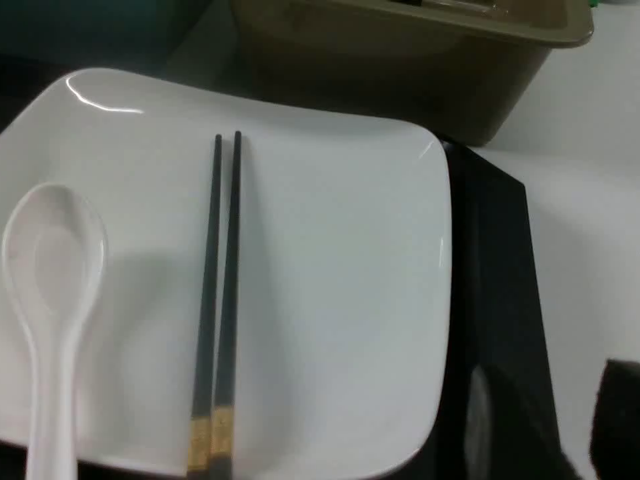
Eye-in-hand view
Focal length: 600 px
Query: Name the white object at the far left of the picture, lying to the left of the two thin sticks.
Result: It is a white spoon.
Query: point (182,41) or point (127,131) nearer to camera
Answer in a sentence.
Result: From the camera's viewpoint, the closer of point (182,41) and point (127,131) is point (127,131).
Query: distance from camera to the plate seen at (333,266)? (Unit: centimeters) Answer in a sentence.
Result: The plate seen at (333,266) sits 29.5 cm from the camera.
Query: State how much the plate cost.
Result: The photo doesn't show the plate's price, so I can't tell.
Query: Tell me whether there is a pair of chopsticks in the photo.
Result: Yes, there is a pair of dark chopsticks with gold-coloured sections.
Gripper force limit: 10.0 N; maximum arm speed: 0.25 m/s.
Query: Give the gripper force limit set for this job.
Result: 10.0 N
